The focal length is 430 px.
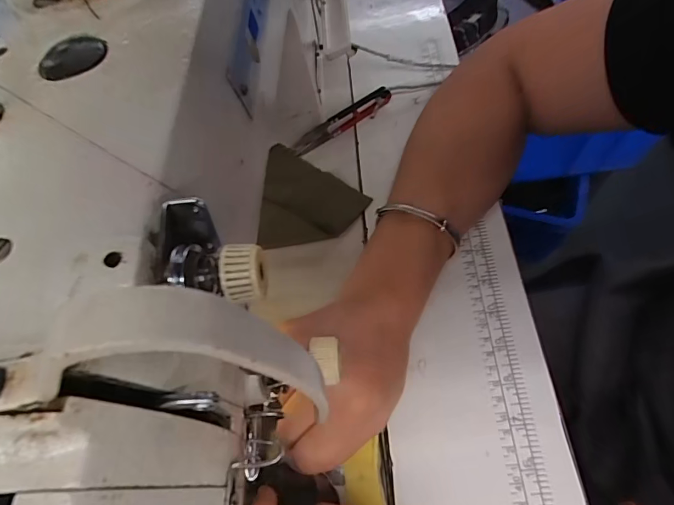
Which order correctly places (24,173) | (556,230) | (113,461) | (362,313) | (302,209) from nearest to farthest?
(113,461)
(24,173)
(362,313)
(302,209)
(556,230)

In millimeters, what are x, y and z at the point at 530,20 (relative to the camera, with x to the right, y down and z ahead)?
(138, -166, 306)

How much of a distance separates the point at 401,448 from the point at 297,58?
0.941 feet

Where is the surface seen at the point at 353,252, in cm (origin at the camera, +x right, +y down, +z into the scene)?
(1.3, 0.0, 35.2)

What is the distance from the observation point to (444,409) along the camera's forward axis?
0.923 feet

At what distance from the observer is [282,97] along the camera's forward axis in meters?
0.339

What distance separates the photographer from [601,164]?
633 mm

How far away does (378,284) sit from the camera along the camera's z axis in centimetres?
27.6

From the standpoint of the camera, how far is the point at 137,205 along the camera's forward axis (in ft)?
0.370

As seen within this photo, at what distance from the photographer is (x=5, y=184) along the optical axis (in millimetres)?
113

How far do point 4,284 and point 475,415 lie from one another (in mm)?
264

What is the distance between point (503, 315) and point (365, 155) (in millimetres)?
184

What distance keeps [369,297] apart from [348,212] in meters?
0.110

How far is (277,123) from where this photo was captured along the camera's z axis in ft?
1.194

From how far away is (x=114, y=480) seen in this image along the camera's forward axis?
0.091 m

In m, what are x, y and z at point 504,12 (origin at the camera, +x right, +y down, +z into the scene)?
(0.307, -0.439, 0.783)

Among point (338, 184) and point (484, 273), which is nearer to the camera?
point (484, 273)

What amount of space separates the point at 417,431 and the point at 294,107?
264mm

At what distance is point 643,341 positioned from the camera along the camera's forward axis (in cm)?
39.3

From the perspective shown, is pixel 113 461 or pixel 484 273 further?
pixel 484 273

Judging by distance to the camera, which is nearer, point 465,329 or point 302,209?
point 465,329

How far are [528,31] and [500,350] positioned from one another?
227 mm

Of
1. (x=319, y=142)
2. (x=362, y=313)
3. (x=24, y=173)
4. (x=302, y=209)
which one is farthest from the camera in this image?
(x=319, y=142)
